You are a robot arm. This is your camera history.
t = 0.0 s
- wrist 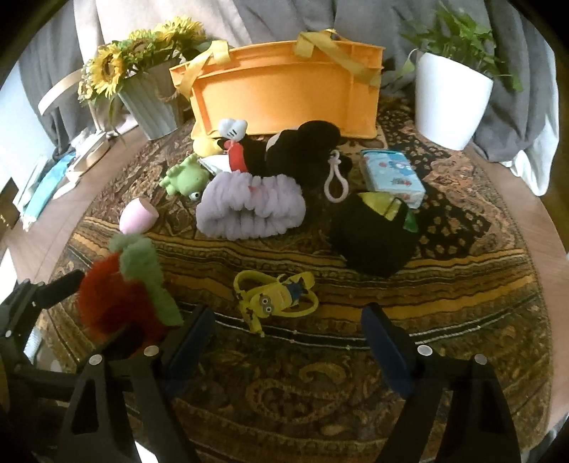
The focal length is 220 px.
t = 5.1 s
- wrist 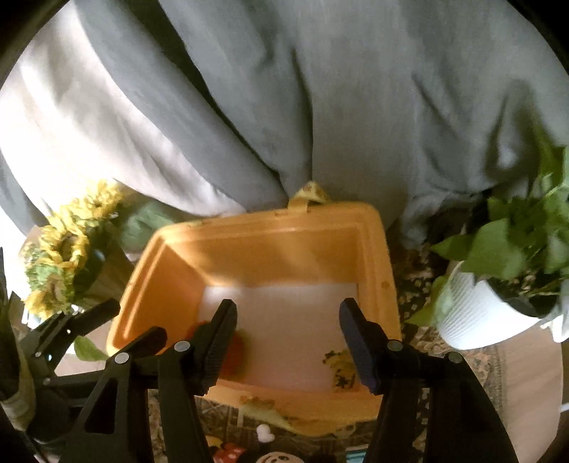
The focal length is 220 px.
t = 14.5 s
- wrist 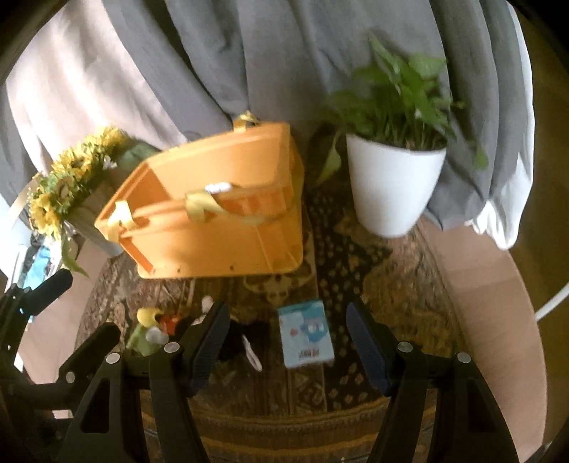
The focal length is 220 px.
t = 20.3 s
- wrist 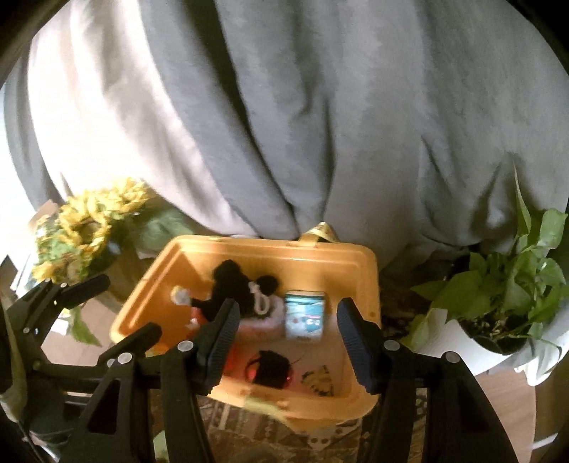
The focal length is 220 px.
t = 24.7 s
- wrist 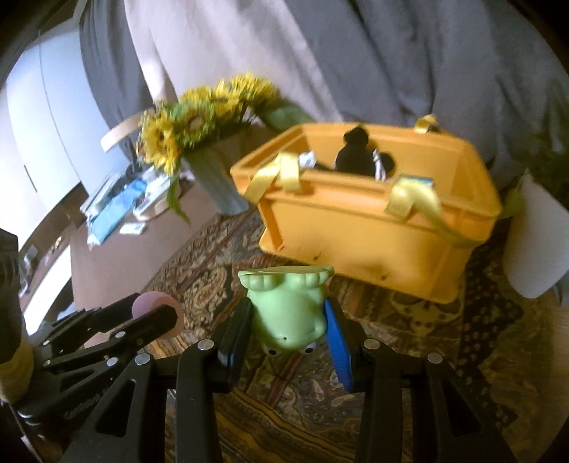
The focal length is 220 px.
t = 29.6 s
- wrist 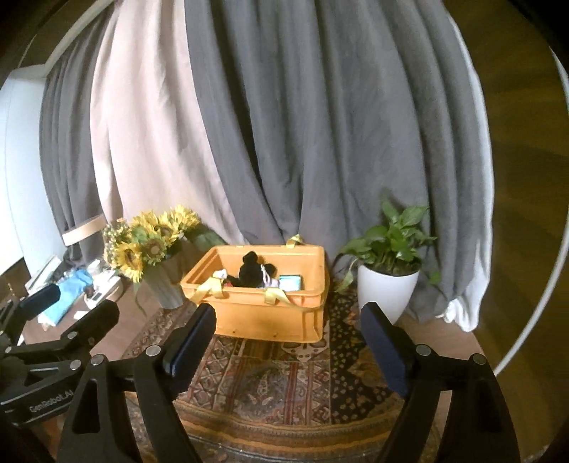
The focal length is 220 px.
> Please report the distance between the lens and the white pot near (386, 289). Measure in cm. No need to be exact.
40 centimetres.
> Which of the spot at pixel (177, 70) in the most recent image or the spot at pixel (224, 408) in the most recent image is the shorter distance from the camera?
The spot at pixel (224, 408) in the most recent image.
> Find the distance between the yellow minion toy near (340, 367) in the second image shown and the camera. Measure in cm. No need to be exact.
21 centimetres.
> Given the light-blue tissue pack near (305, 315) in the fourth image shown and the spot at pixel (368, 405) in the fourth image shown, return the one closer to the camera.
The spot at pixel (368, 405) in the fourth image shown.
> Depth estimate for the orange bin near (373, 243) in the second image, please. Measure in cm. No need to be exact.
18 centimetres.
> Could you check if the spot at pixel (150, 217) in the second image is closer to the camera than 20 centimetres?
No.
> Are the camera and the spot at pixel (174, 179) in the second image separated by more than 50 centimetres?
No.
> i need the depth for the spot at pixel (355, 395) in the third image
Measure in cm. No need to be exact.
19 centimetres.
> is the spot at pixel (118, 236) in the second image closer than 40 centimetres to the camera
Yes.
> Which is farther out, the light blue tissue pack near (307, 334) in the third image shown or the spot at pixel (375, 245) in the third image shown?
The spot at pixel (375, 245) in the third image shown.
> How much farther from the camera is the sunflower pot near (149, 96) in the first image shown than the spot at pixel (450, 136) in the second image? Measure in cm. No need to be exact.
11 centimetres.
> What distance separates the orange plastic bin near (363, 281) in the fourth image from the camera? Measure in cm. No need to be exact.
23 centimetres.
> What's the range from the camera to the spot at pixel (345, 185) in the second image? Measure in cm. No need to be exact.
21 centimetres.
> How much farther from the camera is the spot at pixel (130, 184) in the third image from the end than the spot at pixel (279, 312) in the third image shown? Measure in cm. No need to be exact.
4 centimetres.
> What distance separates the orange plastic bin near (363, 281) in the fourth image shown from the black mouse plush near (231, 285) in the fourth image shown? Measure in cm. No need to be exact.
15 centimetres.
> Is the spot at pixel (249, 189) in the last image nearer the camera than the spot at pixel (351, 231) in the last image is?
Yes.
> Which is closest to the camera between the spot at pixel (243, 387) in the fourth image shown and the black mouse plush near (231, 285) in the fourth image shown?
The spot at pixel (243, 387) in the fourth image shown.
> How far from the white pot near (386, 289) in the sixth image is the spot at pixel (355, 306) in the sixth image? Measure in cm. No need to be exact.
15 centimetres.
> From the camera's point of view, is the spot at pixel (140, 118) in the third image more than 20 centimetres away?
Yes.
